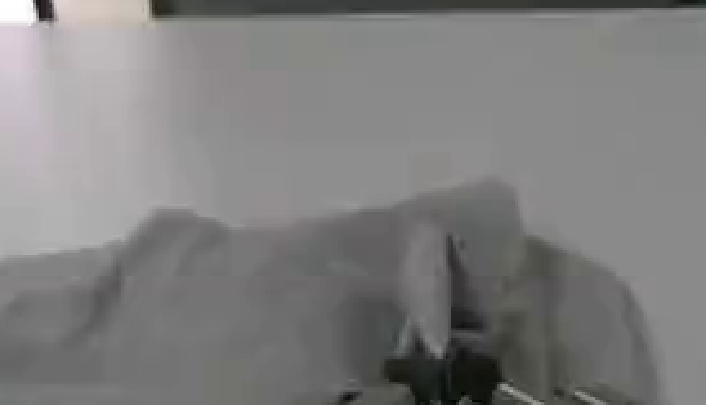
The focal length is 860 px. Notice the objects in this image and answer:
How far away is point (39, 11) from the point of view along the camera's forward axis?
3.563 feet

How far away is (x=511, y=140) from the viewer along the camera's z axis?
409mm

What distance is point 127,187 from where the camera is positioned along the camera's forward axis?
384 mm

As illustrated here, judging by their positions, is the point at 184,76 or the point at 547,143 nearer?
the point at 547,143

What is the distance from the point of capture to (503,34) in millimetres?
559

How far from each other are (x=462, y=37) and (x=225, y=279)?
0.306 meters

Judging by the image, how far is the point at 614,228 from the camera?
0.330m

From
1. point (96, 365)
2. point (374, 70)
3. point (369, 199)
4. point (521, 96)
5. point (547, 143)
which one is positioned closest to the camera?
point (96, 365)

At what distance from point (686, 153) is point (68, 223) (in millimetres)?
273

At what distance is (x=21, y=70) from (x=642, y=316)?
0.412 metres

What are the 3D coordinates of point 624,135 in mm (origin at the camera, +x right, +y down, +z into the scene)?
(132, -33, 405)

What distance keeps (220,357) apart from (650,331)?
137 mm

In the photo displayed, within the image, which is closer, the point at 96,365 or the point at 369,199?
the point at 96,365

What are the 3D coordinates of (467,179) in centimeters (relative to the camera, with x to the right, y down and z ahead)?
(5.1, -1.0, 37.3)

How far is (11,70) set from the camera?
53.8 centimetres

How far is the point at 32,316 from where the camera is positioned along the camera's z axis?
0.295m

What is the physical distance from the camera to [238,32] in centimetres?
59.2

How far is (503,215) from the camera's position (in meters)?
0.334

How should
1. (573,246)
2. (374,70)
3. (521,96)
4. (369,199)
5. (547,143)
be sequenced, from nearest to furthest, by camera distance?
(573,246) < (369,199) < (547,143) < (521,96) < (374,70)

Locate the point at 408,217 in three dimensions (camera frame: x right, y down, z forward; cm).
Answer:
(2.2, 0.6, 32.9)

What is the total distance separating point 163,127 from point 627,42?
29.2 centimetres

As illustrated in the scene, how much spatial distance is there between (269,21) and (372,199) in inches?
11.27

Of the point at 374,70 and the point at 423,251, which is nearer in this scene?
the point at 423,251
